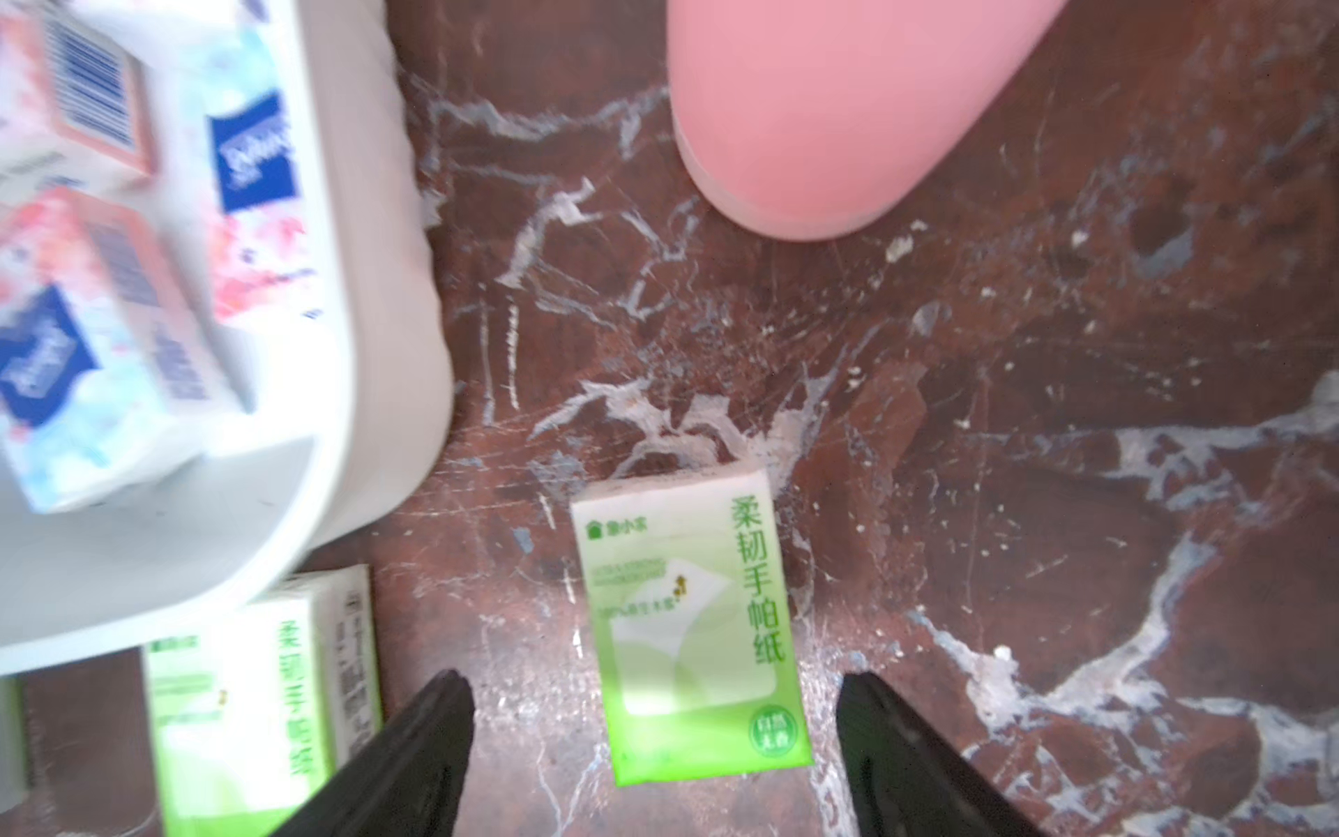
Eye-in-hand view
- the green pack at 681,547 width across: 5.1 cm
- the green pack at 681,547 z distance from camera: 12.2 cm
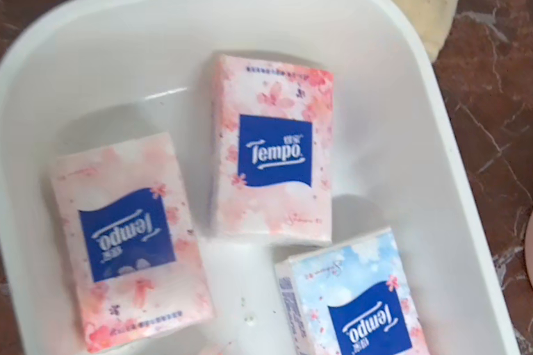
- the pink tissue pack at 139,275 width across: 5.0 cm
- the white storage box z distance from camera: 19.2 cm
